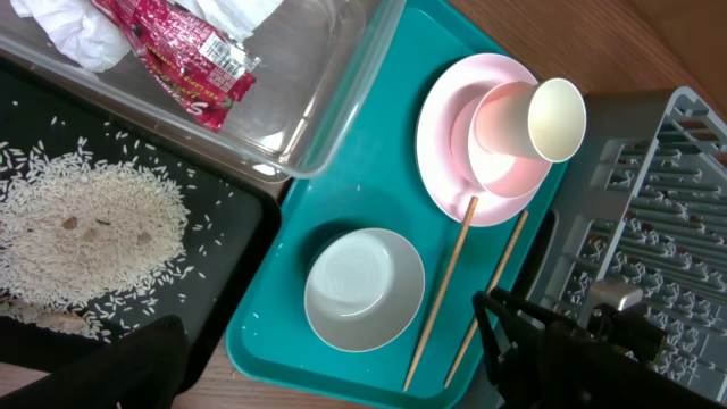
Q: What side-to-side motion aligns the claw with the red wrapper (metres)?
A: left 0.117
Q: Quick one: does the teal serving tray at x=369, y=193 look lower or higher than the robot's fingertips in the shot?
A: Higher.
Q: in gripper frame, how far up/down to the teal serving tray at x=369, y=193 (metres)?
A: down 0.084
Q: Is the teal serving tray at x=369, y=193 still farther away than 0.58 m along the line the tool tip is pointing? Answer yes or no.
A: No.
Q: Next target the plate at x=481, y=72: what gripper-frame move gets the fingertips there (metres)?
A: right 0.124, then up 0.027, then forward 0.347
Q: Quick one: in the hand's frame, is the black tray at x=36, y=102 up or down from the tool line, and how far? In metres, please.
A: up 0.022
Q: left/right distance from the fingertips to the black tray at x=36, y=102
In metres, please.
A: left 0.240
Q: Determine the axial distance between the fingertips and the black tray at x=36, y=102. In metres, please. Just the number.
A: 0.201
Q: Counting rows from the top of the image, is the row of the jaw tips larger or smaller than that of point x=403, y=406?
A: Smaller.
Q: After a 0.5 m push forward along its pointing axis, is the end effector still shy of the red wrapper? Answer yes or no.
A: No.
